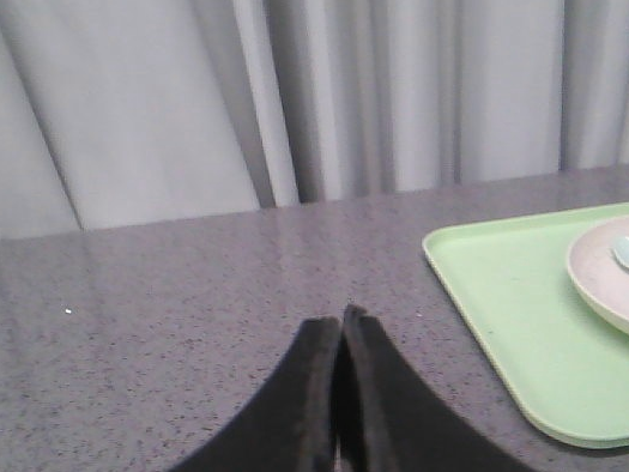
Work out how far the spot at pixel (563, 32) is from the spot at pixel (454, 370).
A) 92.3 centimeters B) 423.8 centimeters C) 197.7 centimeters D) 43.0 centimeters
D
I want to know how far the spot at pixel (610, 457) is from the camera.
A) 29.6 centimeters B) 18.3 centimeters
A
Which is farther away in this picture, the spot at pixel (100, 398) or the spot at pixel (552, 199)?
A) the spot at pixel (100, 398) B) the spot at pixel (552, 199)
B
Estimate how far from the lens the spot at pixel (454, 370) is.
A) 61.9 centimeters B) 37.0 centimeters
B
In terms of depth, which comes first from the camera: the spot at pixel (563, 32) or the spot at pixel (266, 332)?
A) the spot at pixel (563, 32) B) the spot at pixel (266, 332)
B
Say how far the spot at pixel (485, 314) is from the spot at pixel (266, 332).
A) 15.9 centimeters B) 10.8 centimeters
A
